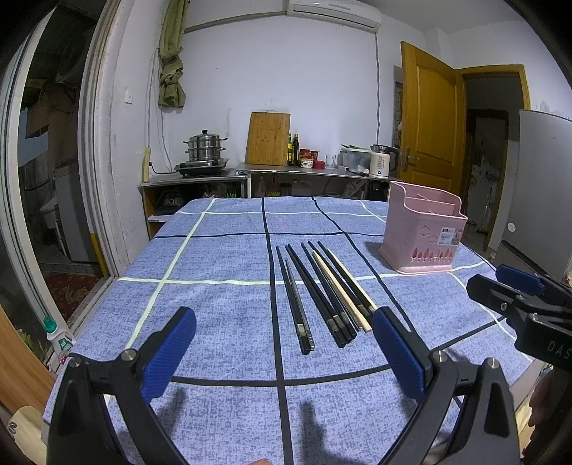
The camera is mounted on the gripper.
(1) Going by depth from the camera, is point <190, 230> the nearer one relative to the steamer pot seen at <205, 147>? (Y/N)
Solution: Y.
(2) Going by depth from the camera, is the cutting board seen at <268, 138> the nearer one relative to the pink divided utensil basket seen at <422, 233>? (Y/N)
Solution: N.
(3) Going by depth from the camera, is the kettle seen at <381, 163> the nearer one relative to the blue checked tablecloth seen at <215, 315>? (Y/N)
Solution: N.
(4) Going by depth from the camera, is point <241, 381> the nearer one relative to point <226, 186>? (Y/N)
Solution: Y.
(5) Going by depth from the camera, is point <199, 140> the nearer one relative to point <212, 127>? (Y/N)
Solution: Y.
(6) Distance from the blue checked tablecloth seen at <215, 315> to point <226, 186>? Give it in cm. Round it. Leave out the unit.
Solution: 124
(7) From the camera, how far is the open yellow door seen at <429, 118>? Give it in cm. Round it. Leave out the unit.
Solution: 127
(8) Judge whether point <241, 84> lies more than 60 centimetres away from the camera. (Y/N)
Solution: Y.
